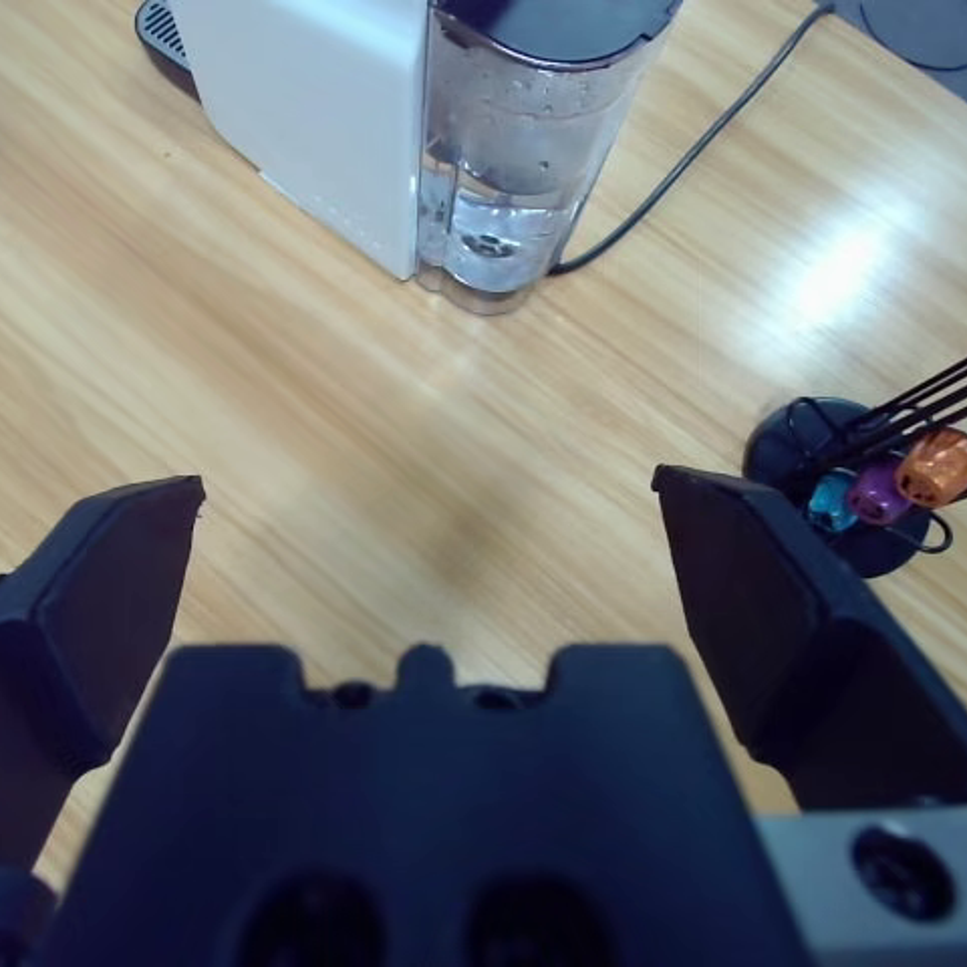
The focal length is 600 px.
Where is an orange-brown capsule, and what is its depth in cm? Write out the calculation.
Position in the image: (947, 462)
Opposite edges: (922, 438), (960, 493)
Size in the image = sqrt((960 - 922)**2 + (493 - 438)**2) = 67 px
Actual size ~ 2.8 cm
Distance = focal length * actual size / size in the image = 600 * 2.8 / 67 = 25.1 cm
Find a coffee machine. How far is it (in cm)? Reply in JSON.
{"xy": [442, 129], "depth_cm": 26.0}
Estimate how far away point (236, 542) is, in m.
0.332
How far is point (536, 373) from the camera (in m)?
0.368
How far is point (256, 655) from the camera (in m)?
0.059
